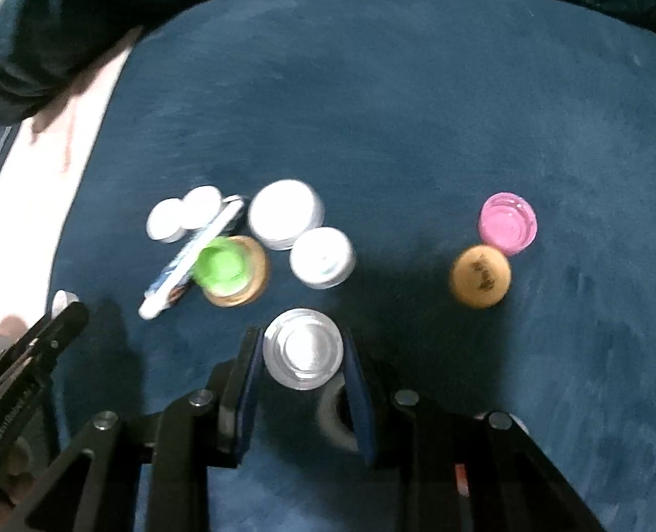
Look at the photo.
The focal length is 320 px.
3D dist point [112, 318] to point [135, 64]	0.343 m
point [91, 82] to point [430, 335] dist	0.565 m
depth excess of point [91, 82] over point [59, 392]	0.123 m
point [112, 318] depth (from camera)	0.208 m
